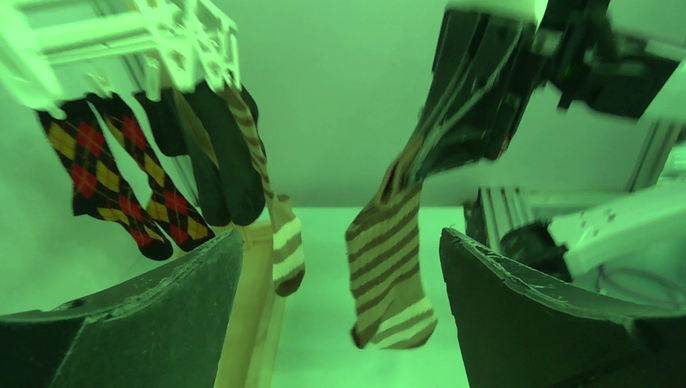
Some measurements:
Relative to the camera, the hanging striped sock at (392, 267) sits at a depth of 258 mm.
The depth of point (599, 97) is 297 mm.
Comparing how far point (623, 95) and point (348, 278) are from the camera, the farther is point (348, 278).
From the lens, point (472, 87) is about 227 mm away.
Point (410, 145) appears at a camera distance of 228 mm.
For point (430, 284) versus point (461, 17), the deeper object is point (430, 284).
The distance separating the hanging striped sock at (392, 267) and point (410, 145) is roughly 91 mm.
